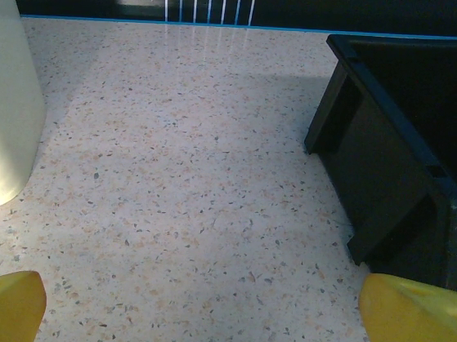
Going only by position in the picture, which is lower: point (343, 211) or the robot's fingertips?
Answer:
The robot's fingertips are lower in the picture.
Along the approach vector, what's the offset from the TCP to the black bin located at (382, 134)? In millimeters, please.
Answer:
Looks like 95 mm.
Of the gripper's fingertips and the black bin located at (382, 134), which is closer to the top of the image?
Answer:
The black bin located at (382, 134) is nearer the top of the image than the gripper's fingertips.
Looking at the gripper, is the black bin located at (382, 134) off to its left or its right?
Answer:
The black bin located at (382, 134)? right.
